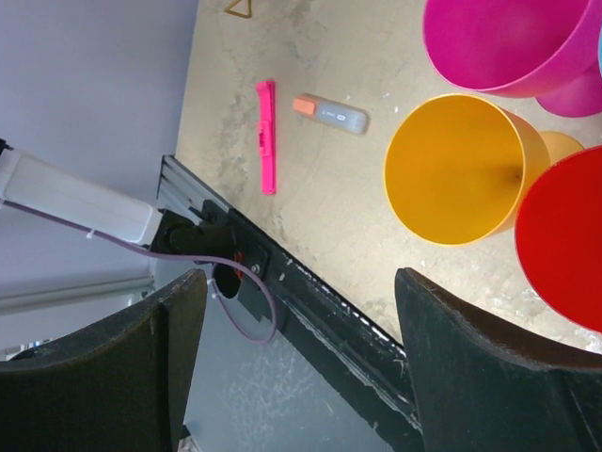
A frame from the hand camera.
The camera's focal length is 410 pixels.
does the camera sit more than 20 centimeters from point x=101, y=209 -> Yes
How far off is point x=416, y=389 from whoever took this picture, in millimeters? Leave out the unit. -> 121
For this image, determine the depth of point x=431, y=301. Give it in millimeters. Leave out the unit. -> 106
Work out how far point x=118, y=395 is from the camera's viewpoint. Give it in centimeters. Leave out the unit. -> 7.8
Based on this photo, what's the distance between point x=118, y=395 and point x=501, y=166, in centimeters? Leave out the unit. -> 29.2
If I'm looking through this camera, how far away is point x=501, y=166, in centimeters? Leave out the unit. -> 29.5
